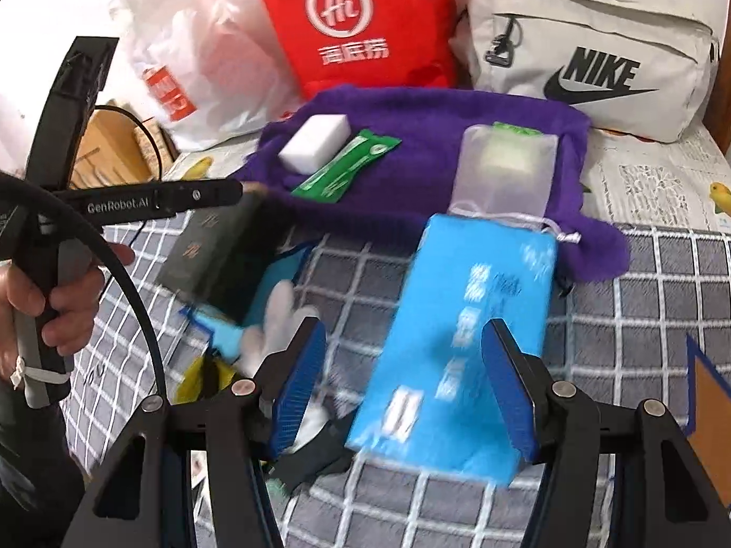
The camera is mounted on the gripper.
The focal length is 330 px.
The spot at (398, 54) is 3in above the table.
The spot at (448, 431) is 2in above the table.
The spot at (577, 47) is 4in above the table.
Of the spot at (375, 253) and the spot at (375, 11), the spot at (375, 253) is lower.
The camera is 9in above the table.
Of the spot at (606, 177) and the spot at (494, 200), the spot at (494, 200) is higher.
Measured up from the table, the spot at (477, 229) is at 2in.
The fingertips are 4in off the table.
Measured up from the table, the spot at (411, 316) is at 2in.
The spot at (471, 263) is 2in above the table.
